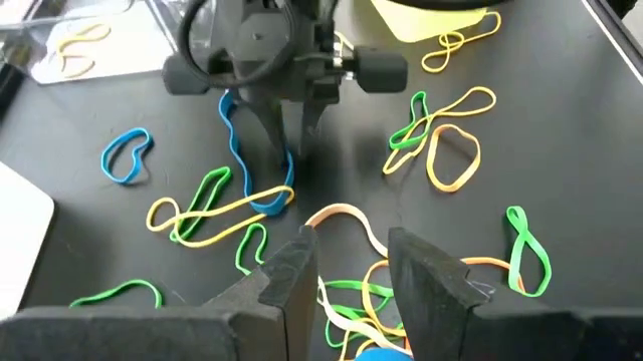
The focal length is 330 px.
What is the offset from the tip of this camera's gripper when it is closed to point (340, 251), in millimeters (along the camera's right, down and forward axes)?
(3, 37, 160)

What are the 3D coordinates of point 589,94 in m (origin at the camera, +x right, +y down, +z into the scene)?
(0.266, -0.090, 0.323)

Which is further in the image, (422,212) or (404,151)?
(404,151)

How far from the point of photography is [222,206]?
0.299 metres

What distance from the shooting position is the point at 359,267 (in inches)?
10.32

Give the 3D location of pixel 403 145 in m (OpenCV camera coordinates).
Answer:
(0.075, -0.036, 0.309)

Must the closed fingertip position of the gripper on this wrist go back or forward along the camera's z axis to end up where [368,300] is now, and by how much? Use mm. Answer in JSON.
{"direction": "forward", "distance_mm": 129}

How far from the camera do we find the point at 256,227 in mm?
284

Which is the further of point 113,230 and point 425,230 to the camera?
point 113,230

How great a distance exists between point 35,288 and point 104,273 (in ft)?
0.198

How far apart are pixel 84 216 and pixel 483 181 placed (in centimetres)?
37.2

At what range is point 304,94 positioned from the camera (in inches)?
8.70

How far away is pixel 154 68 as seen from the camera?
394 millimetres

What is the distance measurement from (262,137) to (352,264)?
157mm

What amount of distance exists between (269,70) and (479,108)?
232 millimetres

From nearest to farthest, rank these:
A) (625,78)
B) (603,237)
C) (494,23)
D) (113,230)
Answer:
(603,237), (113,230), (625,78), (494,23)

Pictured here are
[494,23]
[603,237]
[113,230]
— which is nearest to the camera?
[603,237]

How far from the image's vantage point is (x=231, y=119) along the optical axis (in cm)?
34.7

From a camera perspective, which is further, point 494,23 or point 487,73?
point 494,23

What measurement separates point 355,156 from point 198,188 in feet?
0.501

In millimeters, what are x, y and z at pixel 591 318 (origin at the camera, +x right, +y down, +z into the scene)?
(29, 15, 35)

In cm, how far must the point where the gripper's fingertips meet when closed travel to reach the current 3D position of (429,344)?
4.2

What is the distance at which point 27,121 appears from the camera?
374 mm

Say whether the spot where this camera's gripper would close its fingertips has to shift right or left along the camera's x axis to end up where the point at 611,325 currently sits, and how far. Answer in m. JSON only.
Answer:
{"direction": "right", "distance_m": 0.021}

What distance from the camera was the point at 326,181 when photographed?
0.992 feet

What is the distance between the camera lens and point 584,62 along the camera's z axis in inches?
13.51

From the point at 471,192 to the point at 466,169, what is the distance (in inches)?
0.83
